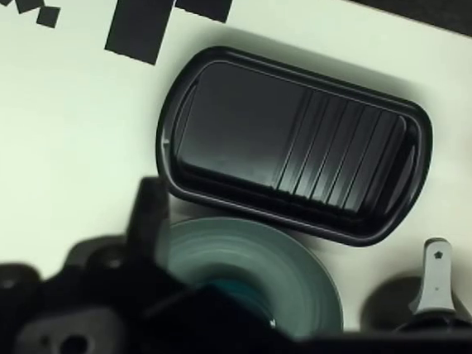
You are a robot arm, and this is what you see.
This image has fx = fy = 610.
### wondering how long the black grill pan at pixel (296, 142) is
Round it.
The actual length of the black grill pan at pixel (296, 142) is close to 10 in.

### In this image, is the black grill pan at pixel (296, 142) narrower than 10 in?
Yes.

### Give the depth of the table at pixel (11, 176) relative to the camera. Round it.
The table at pixel (11, 176) sits 24 in from the camera.

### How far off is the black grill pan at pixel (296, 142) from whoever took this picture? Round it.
Looking through the camera, the black grill pan at pixel (296, 142) is about 23 in away.

